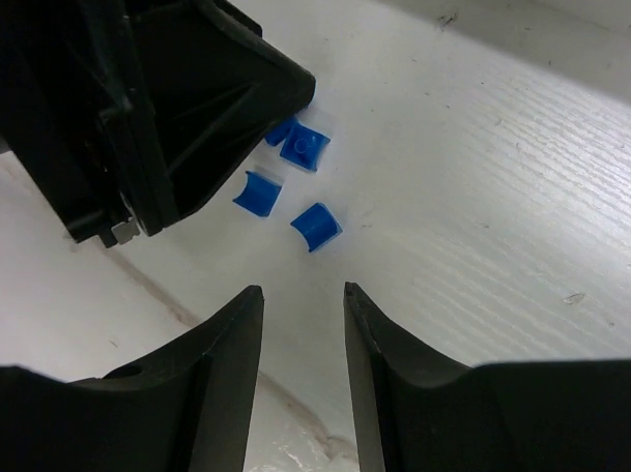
camera to pixel [279, 200] distance pls
Roughly is fine. Answer in a sentence. Answer: It's roughly 7 inches from the lens.
Camera-to-pixel [91, 296] range? Roughly is fine. Tell me briefly. Answer: Estimated at 9 inches.
Pixel [537, 238] and pixel [296, 196]: how much farther off is the second one? Roughly is fine. Answer in a sentence. Answer: The gap is 1 inch.
Compute the depth of pixel [623, 19] in camera coordinates. Roughly is fine. Answer in a sentence. Answer: That's 6 inches.
Less than 10 inches from the camera: is that where pixel [504, 26] is? Answer yes or no. Answer: Yes
For this image, determine the depth of pixel [133, 166]. Roughly is fine. Tell me briefly. Answer: Maybe 4 inches.
In the actual world, pixel [504, 26] is how far from pixel [91, 296]? Roughly is fine. Answer in a sentence. Answer: It comes to 9 inches.
